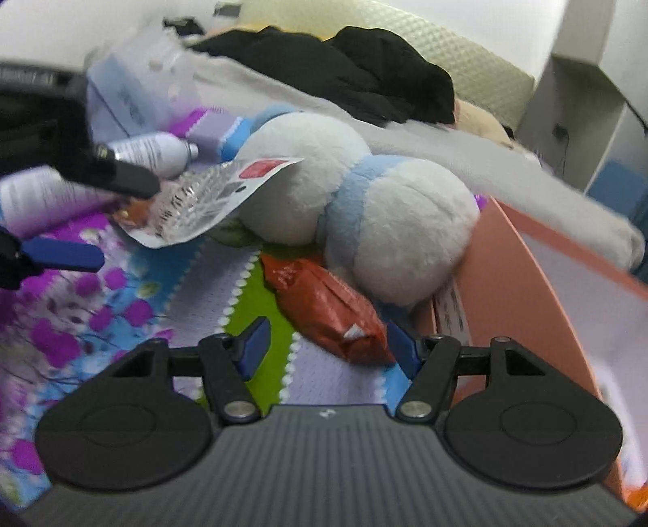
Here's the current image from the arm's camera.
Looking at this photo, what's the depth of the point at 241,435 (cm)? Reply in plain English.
Around 4.8 cm.

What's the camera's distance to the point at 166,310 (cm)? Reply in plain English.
Its depth is about 18.5 cm.

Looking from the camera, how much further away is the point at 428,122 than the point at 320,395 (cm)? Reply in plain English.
53.6 cm behind.

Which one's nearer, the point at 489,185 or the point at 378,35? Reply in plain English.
That's the point at 489,185.

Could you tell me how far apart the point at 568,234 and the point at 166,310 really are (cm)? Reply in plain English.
That's roughly 67.5 cm.

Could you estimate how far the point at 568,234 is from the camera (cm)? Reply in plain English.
Roughly 47.6 cm from the viewpoint.

